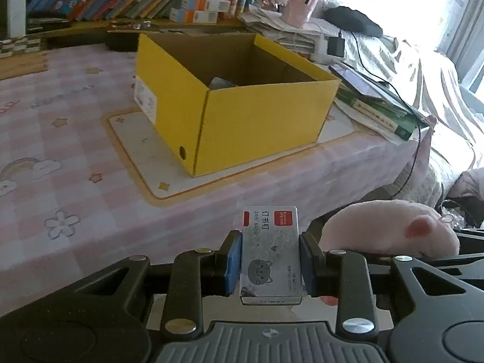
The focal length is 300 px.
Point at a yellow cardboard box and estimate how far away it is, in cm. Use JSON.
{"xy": [236, 108], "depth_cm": 33.1}
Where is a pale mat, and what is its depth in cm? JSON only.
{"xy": [139, 157], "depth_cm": 36.1}
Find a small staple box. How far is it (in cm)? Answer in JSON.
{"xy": [270, 256], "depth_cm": 12.4}
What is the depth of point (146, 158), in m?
0.363
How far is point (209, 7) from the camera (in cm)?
82.2
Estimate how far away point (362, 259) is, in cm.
9.2
